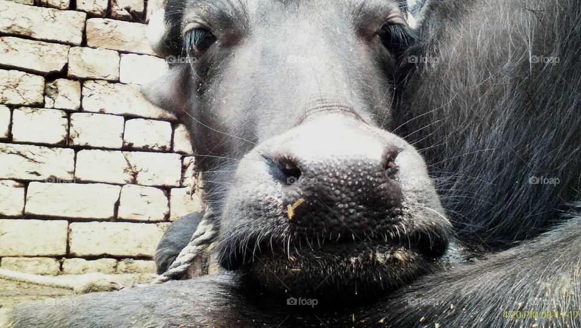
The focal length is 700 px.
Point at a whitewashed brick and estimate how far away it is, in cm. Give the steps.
Position in the image: (128, 167)
Opposite edges: (76, 165), (180, 170)
Apparent span = √((180 - 76)² + (170 - 165)²) = 104 px
Real span ≈ 22.0 cm
Distance = focal length × real span / apparent span = 700 × 22.0 / 104 = 148.1 cm
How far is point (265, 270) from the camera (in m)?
0.412
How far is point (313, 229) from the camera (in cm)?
38.7
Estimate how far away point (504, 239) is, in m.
0.452
